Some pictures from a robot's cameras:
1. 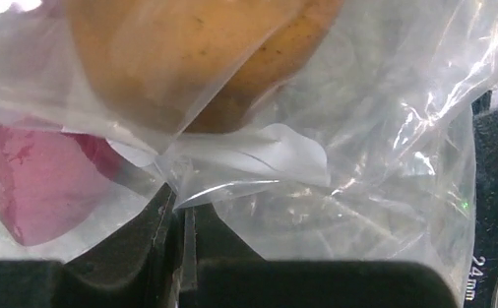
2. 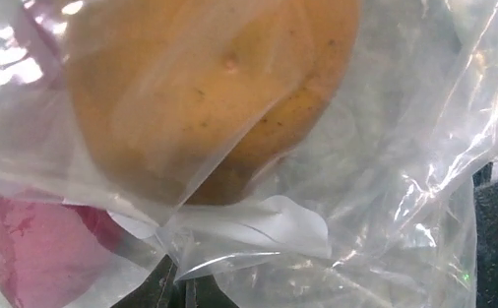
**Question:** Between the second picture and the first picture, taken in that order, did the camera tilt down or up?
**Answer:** down

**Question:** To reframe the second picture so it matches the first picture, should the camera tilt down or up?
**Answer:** down

